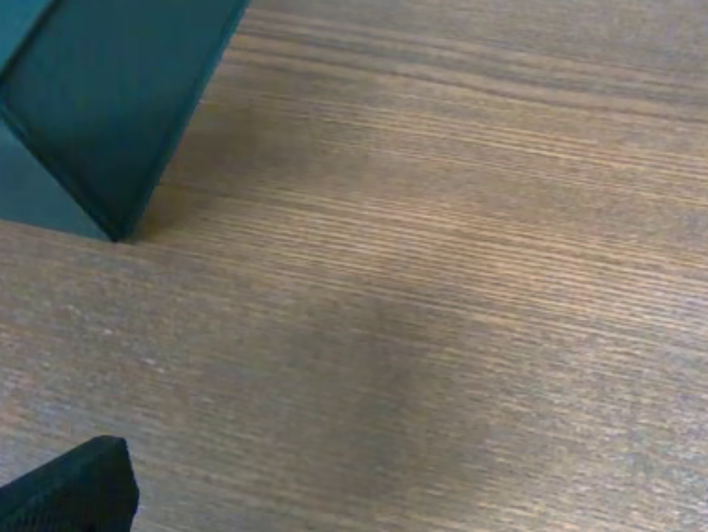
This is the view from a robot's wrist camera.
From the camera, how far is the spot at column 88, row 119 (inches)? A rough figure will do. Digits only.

8

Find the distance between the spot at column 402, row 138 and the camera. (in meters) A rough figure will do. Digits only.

0.25

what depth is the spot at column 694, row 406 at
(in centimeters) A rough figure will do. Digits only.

19

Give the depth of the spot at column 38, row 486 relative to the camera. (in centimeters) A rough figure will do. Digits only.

8

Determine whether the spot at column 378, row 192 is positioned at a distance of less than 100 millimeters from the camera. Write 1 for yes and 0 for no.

0

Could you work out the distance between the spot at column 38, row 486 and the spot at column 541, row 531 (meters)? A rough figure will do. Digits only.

0.15

